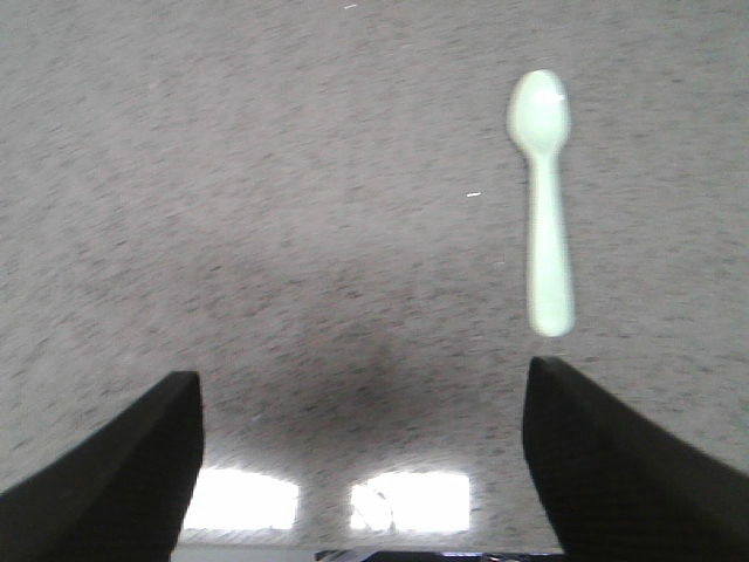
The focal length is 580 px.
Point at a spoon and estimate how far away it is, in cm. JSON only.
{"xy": [540, 110], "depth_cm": 34.7}
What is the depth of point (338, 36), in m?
0.37
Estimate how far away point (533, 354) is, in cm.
32.0
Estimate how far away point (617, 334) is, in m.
0.33
